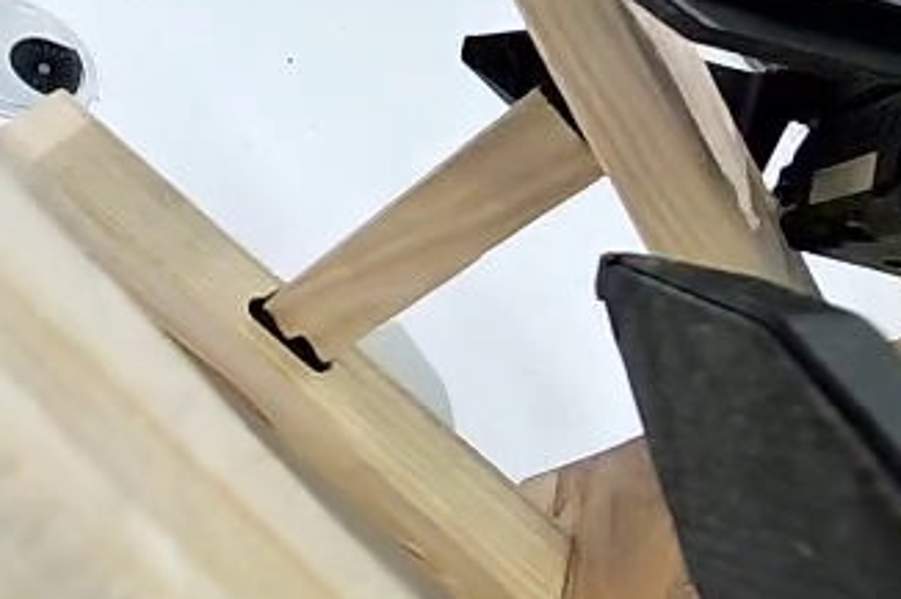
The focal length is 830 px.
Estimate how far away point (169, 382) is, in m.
0.096
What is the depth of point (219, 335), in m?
0.250
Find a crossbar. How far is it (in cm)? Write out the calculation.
Position in the image: (429, 222)
Edges: (401, 196), (458, 274)
Size in pixels = sqrt((458 - 401)**2 + (274 - 196)**2) = 97 px
Real size ~ 2.6 cm
Distance from the camera = focal length * real size / size in pixels = 830 * 2.6 / 97 = 22.2 cm
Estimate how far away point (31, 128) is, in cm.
25.5
